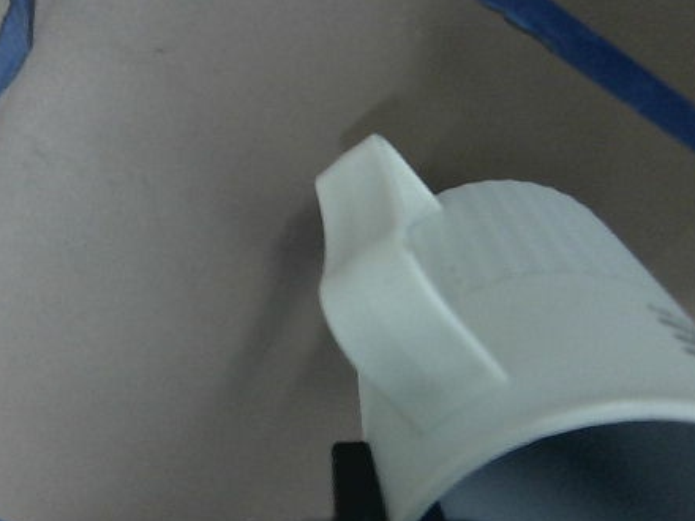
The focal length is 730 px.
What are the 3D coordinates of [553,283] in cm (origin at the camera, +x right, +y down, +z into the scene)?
(3.9, 0.4, 14.2)

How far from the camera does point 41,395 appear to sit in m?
0.234

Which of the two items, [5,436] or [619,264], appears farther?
[5,436]

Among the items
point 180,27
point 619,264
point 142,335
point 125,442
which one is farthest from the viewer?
point 125,442

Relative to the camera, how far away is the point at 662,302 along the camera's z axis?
0.145 m

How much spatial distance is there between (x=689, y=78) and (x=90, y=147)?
0.533 ft

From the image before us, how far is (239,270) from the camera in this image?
0.713 ft

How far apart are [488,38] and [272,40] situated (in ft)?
0.184

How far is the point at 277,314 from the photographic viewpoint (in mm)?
226

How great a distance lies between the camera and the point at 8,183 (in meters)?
0.199

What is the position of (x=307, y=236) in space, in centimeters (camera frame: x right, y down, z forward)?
(-1.2, -0.7, 21.3)

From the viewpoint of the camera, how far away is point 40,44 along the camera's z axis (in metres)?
0.181

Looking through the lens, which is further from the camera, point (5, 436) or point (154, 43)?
point (5, 436)

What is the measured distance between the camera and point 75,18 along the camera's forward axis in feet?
0.586

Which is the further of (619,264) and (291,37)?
(291,37)

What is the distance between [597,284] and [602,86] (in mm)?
78

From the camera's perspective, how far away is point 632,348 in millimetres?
125

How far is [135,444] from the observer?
247mm

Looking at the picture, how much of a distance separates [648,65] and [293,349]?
0.131 meters

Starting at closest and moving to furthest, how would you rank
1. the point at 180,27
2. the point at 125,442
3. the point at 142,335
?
1. the point at 180,27
2. the point at 142,335
3. the point at 125,442

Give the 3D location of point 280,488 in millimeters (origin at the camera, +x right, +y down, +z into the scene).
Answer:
(-24, 80, 261)

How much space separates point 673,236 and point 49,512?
0.227 m

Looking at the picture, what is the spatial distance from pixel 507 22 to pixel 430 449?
0.116 m
